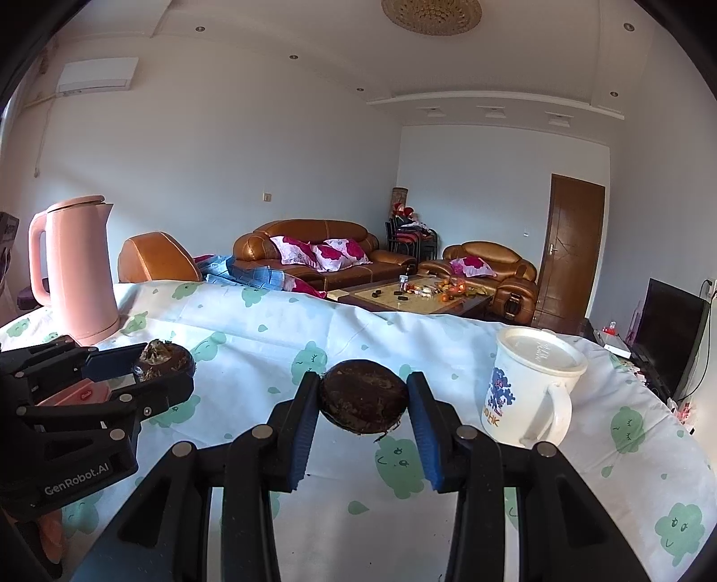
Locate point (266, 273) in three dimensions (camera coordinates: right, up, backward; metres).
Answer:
(-0.572, 0.211, -1.574)

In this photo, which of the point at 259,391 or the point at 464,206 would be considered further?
the point at 464,206

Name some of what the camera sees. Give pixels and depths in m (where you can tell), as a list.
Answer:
- lidded white mug (529,385): 0.192 m
- pink kettle (79,269)
- tablecloth (341,331): 0.348 m

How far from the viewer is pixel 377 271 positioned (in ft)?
9.69

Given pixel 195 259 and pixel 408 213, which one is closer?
pixel 195 259

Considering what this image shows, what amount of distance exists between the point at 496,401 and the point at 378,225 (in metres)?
4.35

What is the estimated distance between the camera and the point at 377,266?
3.17m

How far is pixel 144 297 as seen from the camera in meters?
0.38

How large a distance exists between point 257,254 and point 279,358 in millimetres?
2289

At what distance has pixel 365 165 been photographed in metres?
3.76

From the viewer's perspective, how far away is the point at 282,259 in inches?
91.37

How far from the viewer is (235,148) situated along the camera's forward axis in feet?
7.33

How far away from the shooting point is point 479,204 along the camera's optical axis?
12.181 ft

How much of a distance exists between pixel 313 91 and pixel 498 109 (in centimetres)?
247.3

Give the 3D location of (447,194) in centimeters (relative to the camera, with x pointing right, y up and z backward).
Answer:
(135.7, 182.4, -397.5)

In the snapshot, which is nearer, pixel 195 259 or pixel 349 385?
pixel 349 385

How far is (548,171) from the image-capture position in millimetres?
2967

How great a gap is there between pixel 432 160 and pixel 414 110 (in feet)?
2.98
